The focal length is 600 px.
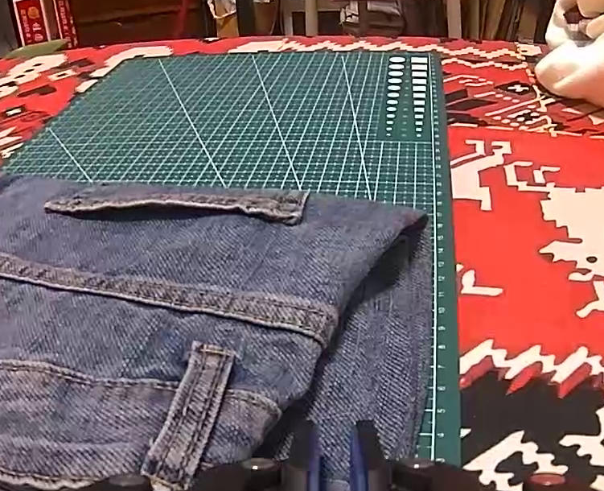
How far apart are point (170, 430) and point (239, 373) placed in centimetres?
3.0

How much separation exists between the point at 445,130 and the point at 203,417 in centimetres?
26.5

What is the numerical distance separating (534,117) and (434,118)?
7.2 cm

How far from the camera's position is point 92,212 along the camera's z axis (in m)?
0.249

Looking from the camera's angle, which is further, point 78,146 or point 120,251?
point 78,146

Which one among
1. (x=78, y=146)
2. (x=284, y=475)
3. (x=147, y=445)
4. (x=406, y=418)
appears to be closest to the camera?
(x=284, y=475)

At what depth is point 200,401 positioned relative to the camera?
158 millimetres

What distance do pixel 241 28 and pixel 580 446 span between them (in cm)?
160.5

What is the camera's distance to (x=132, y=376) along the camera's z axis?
0.565ft

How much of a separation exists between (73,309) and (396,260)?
12.4 cm

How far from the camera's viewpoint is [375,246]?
216 mm

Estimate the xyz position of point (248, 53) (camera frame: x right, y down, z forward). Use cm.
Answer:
(-4.9, -17.6, 52.7)

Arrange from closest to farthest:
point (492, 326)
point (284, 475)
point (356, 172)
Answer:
point (284, 475) → point (492, 326) → point (356, 172)

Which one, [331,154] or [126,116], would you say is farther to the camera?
[126,116]

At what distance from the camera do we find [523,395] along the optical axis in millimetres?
191

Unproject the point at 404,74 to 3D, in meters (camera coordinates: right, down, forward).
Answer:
(0.079, -0.135, 0.451)

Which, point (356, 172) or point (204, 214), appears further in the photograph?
point (356, 172)

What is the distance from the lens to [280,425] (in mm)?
167

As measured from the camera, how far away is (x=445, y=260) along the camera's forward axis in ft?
0.839

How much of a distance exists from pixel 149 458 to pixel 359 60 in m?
0.413

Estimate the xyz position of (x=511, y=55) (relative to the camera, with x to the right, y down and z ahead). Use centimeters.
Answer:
(18.5, -17.3, 49.4)

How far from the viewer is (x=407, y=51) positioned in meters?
0.504

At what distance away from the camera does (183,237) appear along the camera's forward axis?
0.226m
